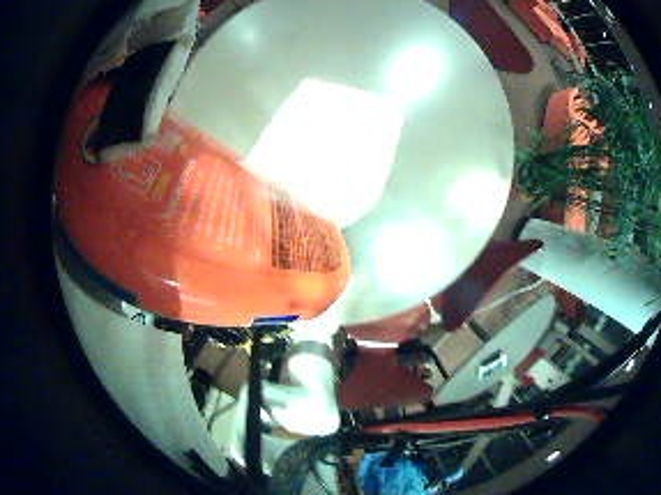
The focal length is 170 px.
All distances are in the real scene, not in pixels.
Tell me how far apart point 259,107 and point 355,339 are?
3.707ft

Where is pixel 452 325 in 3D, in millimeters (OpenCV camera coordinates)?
(385, 285, 472)

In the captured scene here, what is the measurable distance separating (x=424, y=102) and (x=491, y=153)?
0.220 meters

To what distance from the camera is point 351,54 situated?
0.717 feet

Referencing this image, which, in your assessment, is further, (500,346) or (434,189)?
(500,346)

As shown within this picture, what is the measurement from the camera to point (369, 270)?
15.23 inches

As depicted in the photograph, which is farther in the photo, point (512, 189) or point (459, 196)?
point (512, 189)

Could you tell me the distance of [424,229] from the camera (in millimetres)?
344

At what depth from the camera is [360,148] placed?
0.941 feet

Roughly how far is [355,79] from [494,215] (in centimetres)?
47.6

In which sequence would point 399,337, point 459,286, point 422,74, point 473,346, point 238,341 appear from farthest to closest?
1. point 473,346
2. point 399,337
3. point 238,341
4. point 459,286
5. point 422,74

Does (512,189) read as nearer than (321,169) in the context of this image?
No

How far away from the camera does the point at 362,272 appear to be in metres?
0.389

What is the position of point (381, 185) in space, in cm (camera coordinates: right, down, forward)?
(9.8, -12.1, 31.5)

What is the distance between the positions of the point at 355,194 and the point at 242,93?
1.086 feet

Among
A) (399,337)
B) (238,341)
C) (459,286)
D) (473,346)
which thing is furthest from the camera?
(473,346)

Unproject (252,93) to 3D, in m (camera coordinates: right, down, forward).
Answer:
(-0.185, -0.301, 0.260)

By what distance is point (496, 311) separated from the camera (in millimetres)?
1495

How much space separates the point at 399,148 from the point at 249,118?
31.6 centimetres

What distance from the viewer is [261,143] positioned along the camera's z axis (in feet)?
0.907

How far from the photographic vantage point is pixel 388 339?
0.990 metres

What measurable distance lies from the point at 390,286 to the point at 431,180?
0.864 ft

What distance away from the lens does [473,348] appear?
69.69 inches
